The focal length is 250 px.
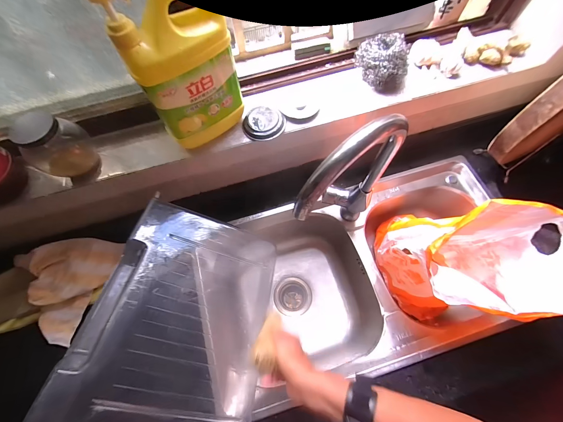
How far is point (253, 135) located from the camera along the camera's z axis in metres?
0.475

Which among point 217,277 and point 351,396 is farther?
point 217,277

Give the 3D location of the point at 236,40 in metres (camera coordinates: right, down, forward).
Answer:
(-0.108, -0.407, 0.590)

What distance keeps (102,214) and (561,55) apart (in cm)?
103.0

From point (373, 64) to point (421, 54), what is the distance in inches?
5.20

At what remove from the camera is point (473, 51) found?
53.2cm

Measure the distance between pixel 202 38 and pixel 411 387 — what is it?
0.689 meters

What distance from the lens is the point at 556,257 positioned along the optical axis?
0.455 meters

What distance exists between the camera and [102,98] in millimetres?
447

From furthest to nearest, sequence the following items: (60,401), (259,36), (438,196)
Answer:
(438,196) → (259,36) → (60,401)

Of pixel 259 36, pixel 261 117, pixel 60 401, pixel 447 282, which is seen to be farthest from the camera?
pixel 259 36

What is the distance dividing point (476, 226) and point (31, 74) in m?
0.865

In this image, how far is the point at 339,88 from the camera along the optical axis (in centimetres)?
53.1

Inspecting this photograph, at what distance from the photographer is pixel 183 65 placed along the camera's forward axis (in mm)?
331

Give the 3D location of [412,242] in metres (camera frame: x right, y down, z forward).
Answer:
(0.242, 0.058, 0.459)

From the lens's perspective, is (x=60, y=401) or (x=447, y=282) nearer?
(x=60, y=401)

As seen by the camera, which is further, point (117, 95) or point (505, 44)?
point (505, 44)

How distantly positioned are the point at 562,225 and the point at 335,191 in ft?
1.352

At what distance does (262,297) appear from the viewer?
71.3cm

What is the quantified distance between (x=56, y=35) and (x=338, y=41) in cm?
53.5

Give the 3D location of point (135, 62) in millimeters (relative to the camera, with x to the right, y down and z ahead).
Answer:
(-179, -182, 304)

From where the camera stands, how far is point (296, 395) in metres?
0.349

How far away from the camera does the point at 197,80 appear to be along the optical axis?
359mm
